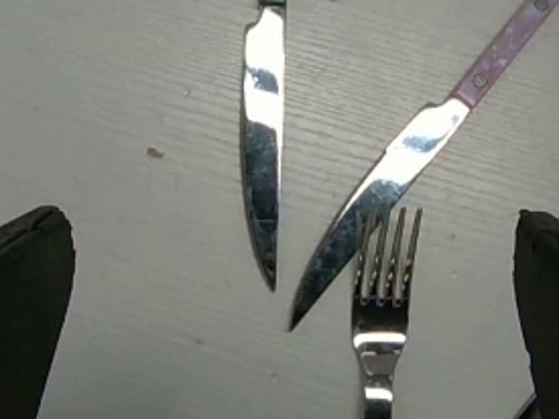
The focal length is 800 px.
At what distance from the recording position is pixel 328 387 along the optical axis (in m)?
0.336

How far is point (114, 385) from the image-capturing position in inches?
13.06

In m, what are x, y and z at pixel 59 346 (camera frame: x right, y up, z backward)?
(-0.088, -0.055, -0.331)

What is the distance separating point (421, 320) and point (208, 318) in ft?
0.292

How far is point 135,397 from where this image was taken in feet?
1.089

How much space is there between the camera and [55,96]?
336mm

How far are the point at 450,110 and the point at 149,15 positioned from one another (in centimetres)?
13.6

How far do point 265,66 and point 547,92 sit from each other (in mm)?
126

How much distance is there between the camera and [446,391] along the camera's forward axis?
338 mm

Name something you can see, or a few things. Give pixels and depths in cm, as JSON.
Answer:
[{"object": "teal-handled knife", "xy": [267, 31], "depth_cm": 34.0}, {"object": "teal-handled fork", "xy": [379, 415], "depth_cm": 33.2}, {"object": "pink-handled knife", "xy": [446, 121], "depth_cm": 34.3}]

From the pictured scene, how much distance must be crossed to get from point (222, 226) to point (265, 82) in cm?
6.4

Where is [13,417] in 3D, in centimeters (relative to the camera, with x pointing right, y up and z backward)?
(-4.1, -3.2, -12.8)

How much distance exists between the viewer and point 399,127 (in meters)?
0.343

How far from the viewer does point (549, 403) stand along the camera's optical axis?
0.127 m

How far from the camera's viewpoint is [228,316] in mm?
335
